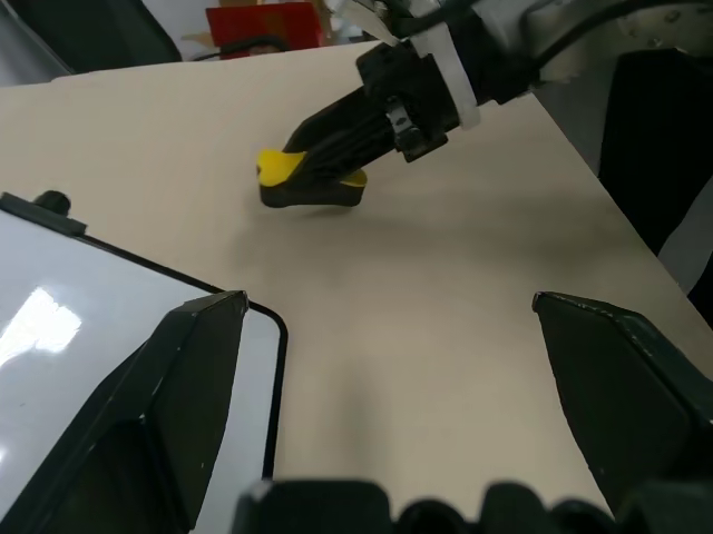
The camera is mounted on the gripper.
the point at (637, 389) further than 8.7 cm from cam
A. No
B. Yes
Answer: A.
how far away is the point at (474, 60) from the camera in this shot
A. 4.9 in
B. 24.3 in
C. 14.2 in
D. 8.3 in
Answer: D.
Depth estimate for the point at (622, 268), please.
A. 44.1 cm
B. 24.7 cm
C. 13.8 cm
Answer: B.
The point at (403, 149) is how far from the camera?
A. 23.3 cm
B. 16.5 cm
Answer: A.
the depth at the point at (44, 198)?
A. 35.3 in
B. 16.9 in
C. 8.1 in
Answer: C.
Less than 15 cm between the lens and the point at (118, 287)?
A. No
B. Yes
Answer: A.
